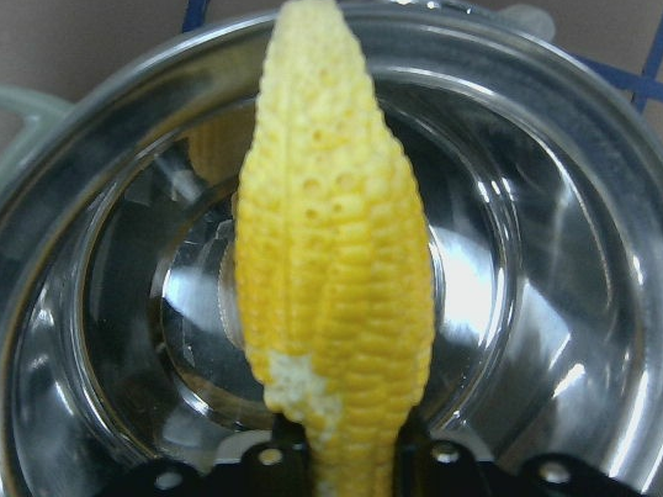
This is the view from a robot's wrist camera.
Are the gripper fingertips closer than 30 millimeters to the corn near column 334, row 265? No
